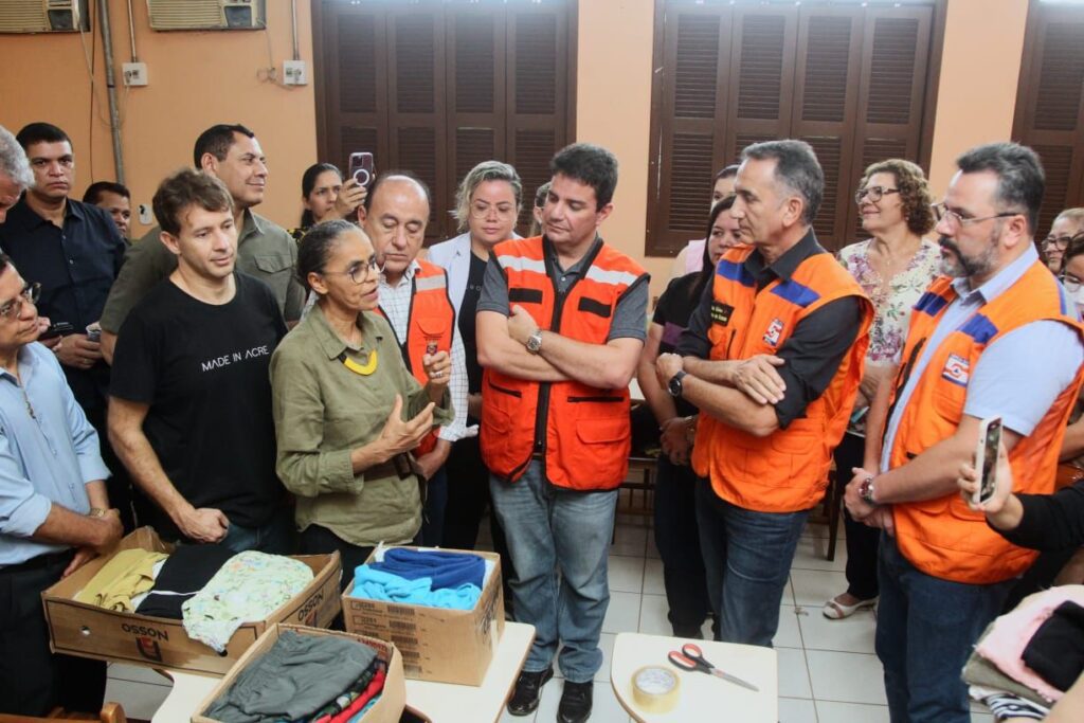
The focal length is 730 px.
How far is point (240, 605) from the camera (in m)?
1.59
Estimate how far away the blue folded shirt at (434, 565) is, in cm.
163.0
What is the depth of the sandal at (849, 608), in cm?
302.5
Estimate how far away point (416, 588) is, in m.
1.55
